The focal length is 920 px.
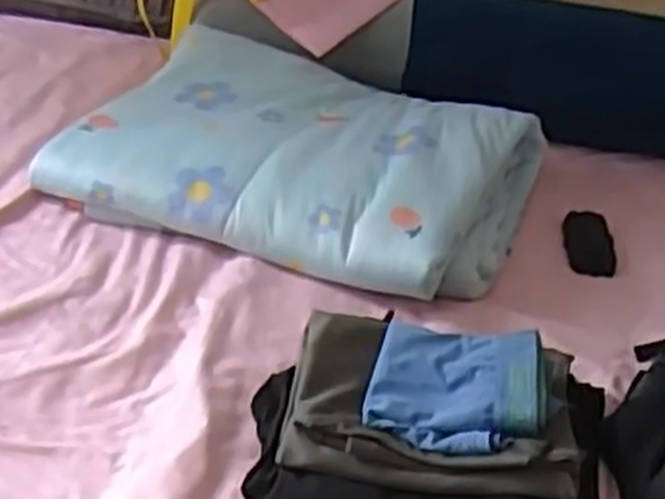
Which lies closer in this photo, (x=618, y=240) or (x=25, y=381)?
(x=25, y=381)

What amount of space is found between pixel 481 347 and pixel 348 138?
357mm

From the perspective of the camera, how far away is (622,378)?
868mm

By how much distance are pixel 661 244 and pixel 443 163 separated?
0.975 feet

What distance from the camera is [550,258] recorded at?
1070mm

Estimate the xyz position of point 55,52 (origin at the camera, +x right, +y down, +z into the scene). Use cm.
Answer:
(-44.0, -30.9, 146.5)

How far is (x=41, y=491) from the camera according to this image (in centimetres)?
70.9

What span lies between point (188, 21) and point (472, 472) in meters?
0.827

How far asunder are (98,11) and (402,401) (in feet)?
3.434

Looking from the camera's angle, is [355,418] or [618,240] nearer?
[355,418]

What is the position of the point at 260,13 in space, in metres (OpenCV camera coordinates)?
(-0.098, -0.311, 1.247)

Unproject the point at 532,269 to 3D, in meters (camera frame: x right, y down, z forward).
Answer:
(0.223, 0.024, 1.042)

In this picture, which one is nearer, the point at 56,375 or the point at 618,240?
the point at 56,375

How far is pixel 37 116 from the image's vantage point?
4.154 feet

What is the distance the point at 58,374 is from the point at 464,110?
1.875 feet

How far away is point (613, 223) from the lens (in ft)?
3.722

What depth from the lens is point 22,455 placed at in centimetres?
74.2

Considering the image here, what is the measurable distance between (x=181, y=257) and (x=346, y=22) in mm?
443

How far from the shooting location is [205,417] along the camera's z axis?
30.07 inches

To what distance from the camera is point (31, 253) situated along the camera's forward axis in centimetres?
99.7

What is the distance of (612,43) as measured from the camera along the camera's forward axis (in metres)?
1.235
